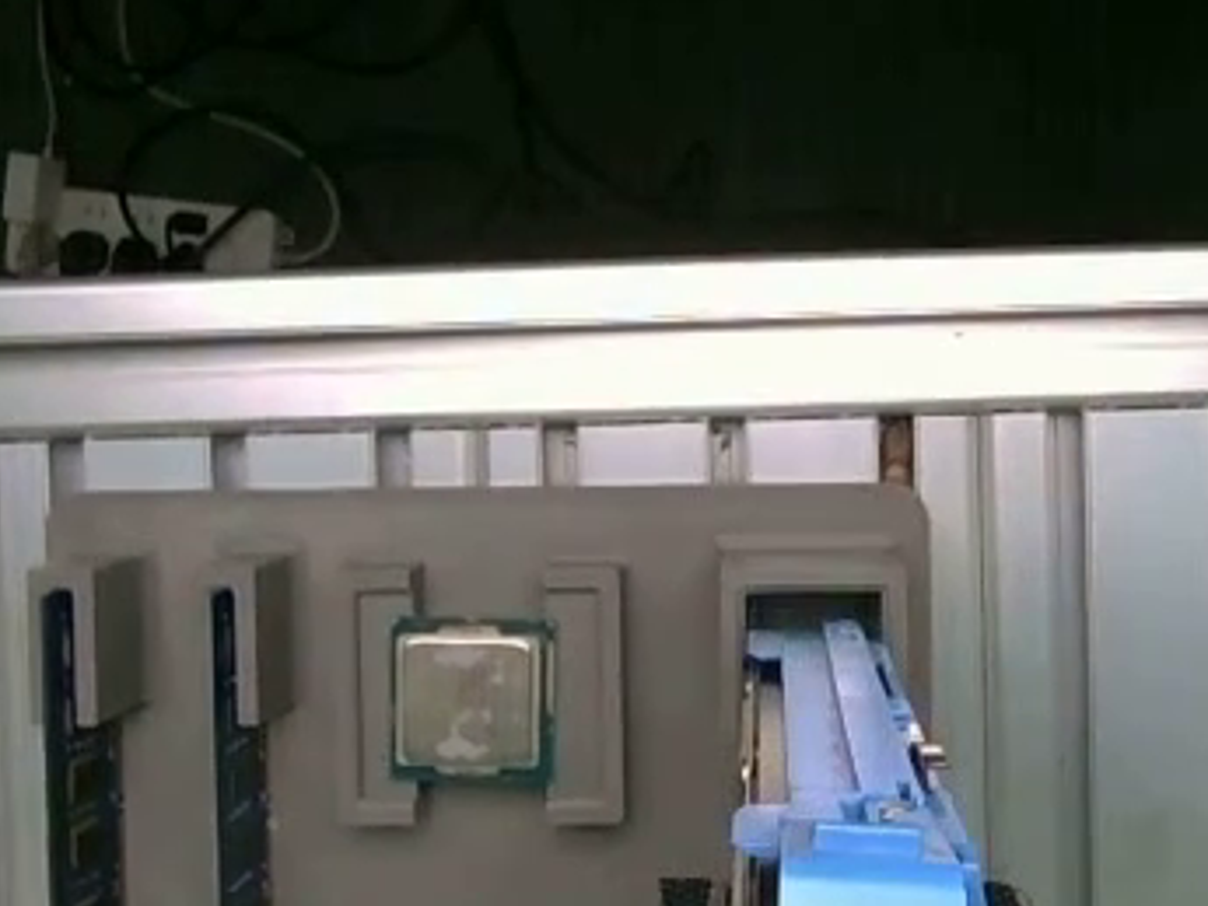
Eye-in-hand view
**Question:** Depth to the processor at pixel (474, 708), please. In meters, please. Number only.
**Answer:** 0.310

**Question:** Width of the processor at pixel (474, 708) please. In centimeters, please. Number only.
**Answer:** 3.6

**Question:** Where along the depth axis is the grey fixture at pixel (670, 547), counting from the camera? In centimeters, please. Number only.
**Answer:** 32.1

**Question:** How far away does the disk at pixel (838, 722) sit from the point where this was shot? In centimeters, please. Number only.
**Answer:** 20.0

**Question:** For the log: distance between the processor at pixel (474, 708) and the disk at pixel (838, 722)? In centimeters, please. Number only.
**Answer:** 13.6

